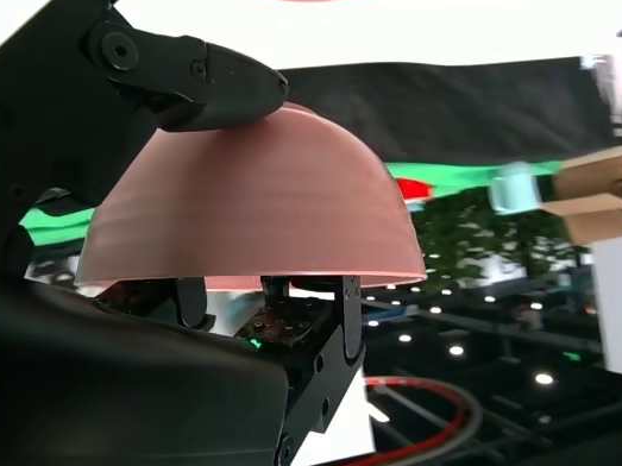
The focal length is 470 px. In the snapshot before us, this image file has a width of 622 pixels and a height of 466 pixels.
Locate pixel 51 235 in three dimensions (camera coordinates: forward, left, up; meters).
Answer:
(0.783, 0.443, -0.005)

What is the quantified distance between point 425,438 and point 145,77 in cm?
499.1

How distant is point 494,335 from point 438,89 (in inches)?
208.63

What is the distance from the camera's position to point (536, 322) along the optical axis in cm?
530.5

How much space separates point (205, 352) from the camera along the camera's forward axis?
7.3cm

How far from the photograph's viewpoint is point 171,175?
11.6 centimetres

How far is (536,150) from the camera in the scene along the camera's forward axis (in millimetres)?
864

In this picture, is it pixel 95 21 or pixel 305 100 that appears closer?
pixel 95 21

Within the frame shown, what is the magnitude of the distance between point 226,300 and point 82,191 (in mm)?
1462

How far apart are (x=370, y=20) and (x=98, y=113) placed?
39.7 cm

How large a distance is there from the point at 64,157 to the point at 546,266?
445.0cm

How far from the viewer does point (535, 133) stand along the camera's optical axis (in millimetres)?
858

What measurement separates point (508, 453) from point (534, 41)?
4.329m

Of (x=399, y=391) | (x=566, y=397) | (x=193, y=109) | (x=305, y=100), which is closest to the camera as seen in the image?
(x=193, y=109)

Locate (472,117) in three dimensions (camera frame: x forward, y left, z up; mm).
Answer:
(837, -284, 204)

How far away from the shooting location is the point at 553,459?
150.86 inches

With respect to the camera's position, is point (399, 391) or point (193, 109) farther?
point (399, 391)

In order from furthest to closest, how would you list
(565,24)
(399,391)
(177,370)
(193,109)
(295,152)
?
(399,391) > (565,24) > (295,152) > (193,109) > (177,370)

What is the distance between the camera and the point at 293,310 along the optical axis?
0.429 feet

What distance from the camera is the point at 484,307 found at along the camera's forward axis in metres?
5.633

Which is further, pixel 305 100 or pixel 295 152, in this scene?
pixel 305 100

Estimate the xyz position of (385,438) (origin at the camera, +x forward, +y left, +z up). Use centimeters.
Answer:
(462.8, -74.1, -203.6)

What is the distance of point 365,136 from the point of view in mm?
807
